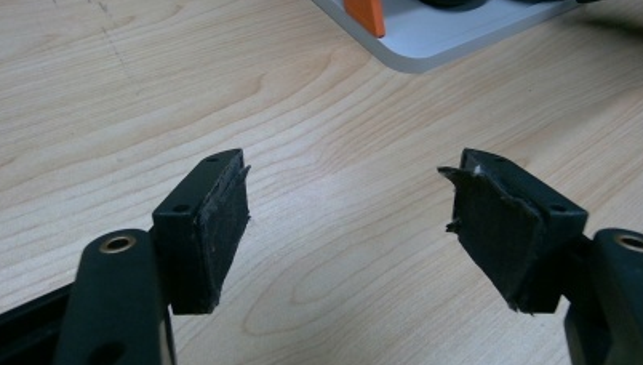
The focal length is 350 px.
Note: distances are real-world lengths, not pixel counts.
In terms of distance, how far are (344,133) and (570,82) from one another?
0.177 meters

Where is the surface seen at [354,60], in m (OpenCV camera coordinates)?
(0.022, -0.083, 0.236)

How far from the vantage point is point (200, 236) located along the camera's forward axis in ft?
0.244

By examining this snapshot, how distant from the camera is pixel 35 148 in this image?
17.4 centimetres

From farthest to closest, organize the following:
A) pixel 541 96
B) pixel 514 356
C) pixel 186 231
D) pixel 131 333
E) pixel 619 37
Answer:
pixel 619 37 > pixel 541 96 > pixel 514 356 > pixel 186 231 > pixel 131 333

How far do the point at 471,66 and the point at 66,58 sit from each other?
26.4 cm

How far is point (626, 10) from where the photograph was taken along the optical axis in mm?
314

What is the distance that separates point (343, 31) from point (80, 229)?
206 mm

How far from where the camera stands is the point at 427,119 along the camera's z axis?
0.210 metres

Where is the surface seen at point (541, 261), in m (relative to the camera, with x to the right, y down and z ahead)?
(0.047, 0.017, 0.073)

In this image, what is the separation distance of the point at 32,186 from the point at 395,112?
190 mm

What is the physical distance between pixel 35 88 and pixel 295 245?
0.174 metres

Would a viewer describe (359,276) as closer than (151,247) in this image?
No

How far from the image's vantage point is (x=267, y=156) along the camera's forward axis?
0.183 m

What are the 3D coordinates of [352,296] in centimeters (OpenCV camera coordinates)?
(1.3, 4.8, 14.5)

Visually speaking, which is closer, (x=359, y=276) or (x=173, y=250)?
(x=173, y=250)

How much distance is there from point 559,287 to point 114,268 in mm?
92

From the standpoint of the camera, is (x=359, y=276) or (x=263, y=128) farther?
(x=263, y=128)

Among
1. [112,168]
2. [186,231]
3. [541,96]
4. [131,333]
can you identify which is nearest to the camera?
[131,333]

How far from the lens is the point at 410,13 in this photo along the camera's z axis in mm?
258

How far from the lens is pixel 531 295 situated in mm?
76

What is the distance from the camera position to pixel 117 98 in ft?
0.649

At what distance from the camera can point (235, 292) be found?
5.62 inches
